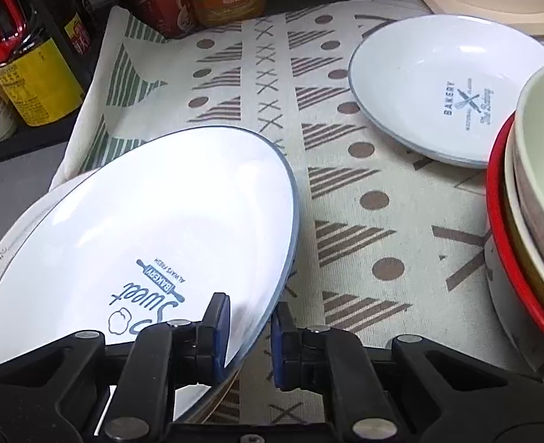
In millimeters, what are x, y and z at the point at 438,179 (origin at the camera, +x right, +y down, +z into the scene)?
(103, -25, 246)

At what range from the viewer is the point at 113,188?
21.1 cm

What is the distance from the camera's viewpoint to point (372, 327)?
205 millimetres

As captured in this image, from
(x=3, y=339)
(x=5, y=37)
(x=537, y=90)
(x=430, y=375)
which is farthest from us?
(x=5, y=37)

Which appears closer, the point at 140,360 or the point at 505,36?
the point at 140,360

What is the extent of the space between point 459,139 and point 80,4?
367mm

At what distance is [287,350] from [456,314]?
0.136 meters

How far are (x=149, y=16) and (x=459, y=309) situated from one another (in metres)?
0.401

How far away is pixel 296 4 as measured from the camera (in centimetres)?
40.1

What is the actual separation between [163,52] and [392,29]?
22.8 cm

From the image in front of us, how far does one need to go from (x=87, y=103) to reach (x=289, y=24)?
0.678ft

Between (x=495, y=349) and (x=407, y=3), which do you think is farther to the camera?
(x=407, y=3)

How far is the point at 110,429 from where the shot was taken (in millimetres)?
55

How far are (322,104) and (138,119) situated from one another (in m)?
0.158

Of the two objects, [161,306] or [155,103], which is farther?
[155,103]

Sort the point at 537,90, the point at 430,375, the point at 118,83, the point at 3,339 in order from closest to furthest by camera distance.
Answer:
the point at 430,375, the point at 537,90, the point at 3,339, the point at 118,83

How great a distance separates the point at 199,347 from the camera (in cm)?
9.9

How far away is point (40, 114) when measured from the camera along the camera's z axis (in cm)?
32.8

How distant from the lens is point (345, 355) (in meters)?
0.085

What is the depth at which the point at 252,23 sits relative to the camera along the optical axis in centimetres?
39.1

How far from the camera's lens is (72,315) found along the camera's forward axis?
190mm

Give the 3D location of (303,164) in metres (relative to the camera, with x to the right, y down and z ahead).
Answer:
(0.021, -0.037, 0.275)

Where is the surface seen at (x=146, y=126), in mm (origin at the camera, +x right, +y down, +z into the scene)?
(-105, -79, 336)
